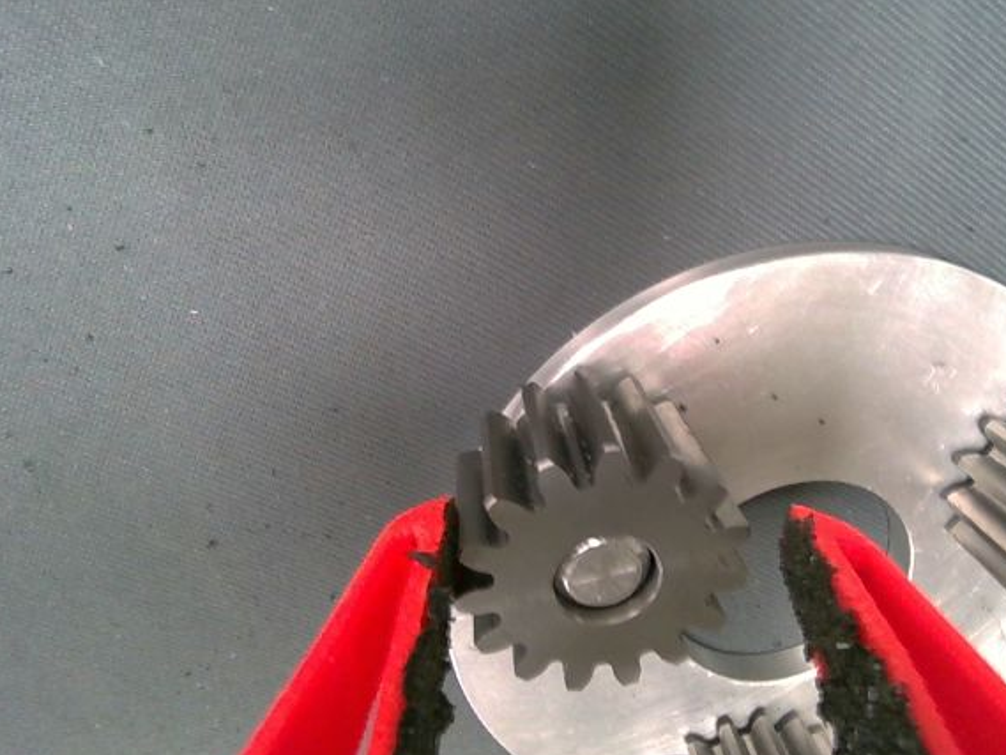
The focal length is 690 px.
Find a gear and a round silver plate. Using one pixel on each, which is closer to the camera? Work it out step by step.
Gear: pixel (605, 529), depth ≈ 8.9 cm
Round silver plate: pixel (853, 365), depth ≈ 12.9 cm
Comparison: 8.9 < 12.9
Answer: gear
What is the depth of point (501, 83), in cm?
10.8
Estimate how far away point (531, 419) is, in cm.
10.0
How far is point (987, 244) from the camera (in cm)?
13.1
